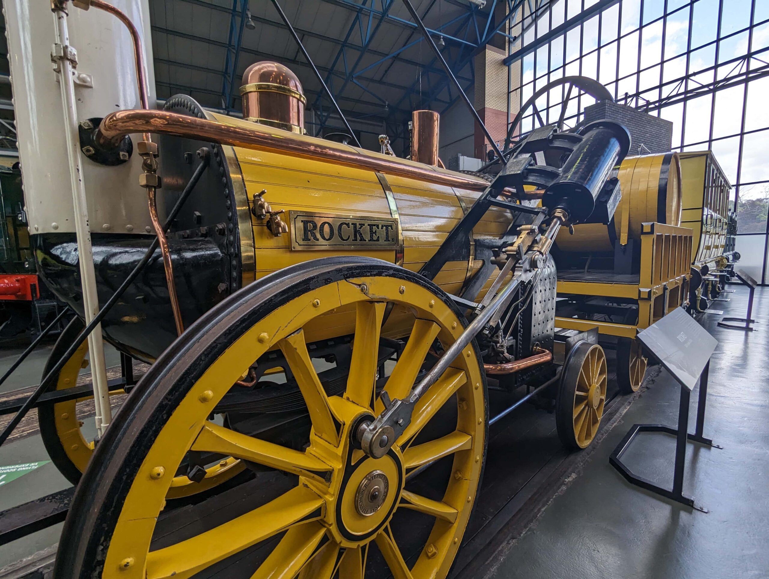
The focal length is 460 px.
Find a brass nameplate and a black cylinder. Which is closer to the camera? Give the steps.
Brass nameplate: at (341, 231), depth ~ 180.1 cm
Black cylinder: at (588, 169), depth ~ 237.9 cm
Depths: 180.1 < 237.9
Closer to the camera: brass nameplate
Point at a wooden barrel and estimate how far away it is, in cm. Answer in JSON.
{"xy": [634, 204], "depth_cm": 433.3}
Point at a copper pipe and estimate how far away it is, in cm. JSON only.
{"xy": [271, 144], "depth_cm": 168.9}
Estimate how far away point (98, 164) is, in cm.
170.4
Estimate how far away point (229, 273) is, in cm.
156.4
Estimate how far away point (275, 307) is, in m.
1.243
